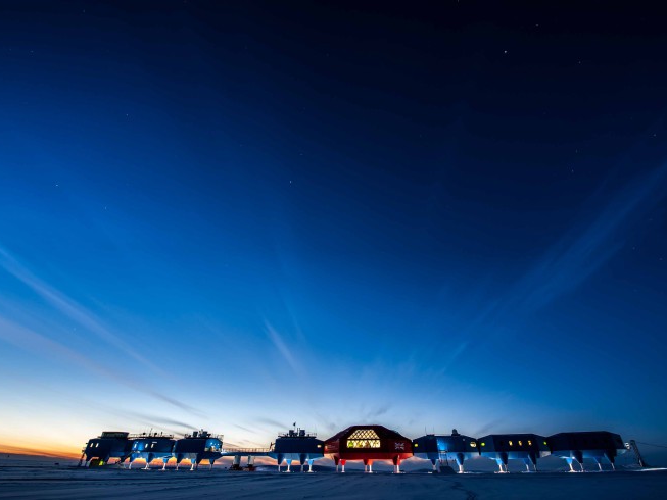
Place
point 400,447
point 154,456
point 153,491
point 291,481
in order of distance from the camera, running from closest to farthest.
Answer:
point 153,491
point 291,481
point 400,447
point 154,456

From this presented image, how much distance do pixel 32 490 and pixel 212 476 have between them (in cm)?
1981

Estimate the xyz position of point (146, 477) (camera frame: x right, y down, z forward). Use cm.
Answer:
(-1421, 1828, 2368)

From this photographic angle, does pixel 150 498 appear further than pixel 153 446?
No

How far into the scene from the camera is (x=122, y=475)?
2574 centimetres

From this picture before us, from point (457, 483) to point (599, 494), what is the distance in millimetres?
10882

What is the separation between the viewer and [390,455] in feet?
202

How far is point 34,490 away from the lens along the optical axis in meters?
11.5

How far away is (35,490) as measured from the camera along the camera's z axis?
37.7ft

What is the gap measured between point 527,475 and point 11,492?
122 ft

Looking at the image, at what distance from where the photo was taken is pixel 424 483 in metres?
18.8

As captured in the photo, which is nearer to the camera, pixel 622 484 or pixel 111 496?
pixel 111 496

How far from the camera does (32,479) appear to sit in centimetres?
1760

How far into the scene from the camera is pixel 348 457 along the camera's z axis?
6215 cm

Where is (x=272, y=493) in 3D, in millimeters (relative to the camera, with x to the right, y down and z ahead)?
(-2337, 10009, 11874)

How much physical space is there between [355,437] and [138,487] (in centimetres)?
6047

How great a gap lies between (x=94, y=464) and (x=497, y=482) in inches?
3727

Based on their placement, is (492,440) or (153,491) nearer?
(153,491)

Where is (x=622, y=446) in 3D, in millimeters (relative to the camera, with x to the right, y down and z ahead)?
(63812, 45360, 62723)

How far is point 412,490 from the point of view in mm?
13262

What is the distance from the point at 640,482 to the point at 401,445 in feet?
192

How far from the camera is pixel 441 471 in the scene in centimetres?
4748

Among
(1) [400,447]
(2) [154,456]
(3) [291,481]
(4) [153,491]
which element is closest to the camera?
(4) [153,491]
